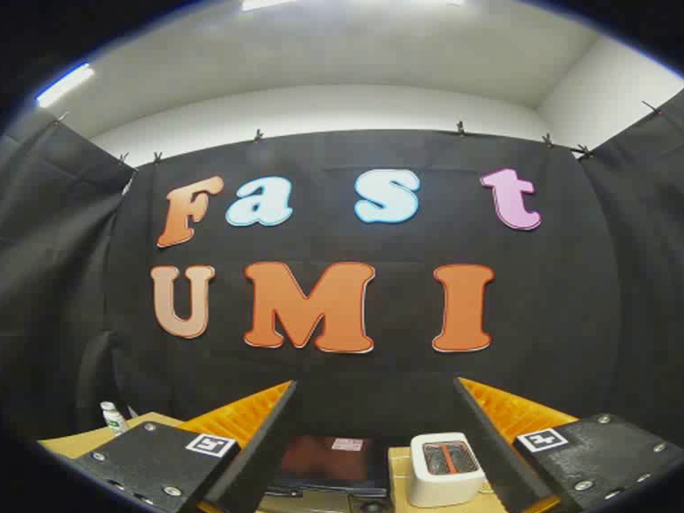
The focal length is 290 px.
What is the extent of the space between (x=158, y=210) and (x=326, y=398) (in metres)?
1.071

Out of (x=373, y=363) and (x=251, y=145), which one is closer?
(x=373, y=363)

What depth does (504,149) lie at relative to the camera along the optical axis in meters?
0.927

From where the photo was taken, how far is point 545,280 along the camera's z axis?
765 millimetres

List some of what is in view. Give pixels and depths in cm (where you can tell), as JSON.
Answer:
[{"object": "black cloth wall", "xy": [582, 306], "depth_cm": 71.4}, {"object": "white pop-up toaster", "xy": [445, 471]}, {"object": "small white bottle", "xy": [114, 417]}]

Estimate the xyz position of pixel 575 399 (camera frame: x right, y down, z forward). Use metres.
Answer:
(0.771, 0.533, 0.629)

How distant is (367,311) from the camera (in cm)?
81.1

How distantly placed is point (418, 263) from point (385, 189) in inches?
11.80

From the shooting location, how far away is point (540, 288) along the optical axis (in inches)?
29.97

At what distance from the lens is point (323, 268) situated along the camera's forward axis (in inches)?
34.15

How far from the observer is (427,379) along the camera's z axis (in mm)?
735

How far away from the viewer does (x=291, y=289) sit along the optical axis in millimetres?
861

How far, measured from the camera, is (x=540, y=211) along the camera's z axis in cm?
83.6

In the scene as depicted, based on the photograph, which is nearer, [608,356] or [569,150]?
[608,356]

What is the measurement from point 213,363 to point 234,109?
2351 millimetres

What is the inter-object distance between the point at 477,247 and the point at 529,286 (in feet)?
0.726

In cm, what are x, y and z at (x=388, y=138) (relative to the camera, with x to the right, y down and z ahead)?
(15.9, -51.0, 100.2)
